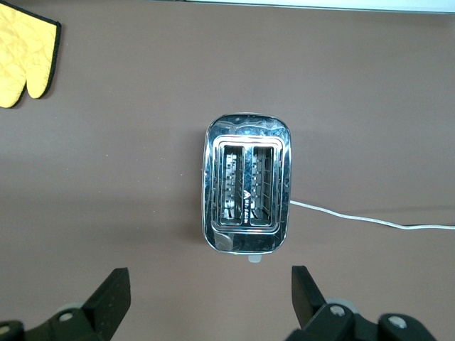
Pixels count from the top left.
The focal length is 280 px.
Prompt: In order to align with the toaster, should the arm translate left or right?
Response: right

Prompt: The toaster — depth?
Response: about 49 cm

